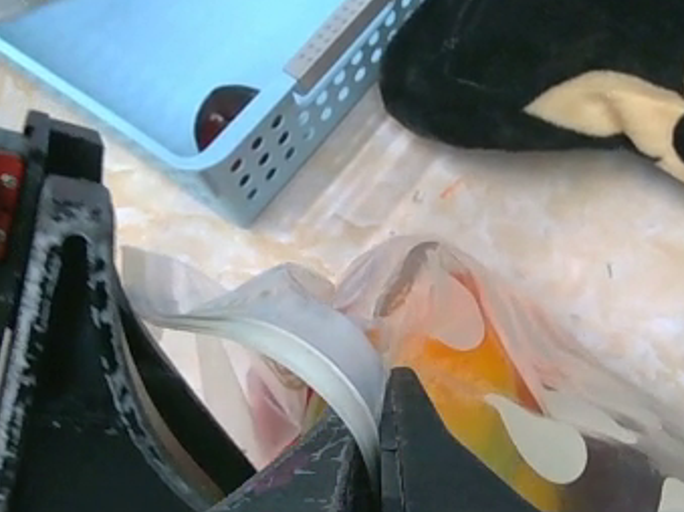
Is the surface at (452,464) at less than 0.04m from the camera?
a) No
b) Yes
a
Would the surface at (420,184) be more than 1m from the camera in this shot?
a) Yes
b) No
b
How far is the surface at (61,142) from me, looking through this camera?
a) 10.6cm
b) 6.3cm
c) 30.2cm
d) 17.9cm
d
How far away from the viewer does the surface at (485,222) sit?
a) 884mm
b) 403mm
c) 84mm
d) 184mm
b
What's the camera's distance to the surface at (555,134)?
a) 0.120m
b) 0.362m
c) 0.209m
b
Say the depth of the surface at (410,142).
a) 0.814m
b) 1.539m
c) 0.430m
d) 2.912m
c
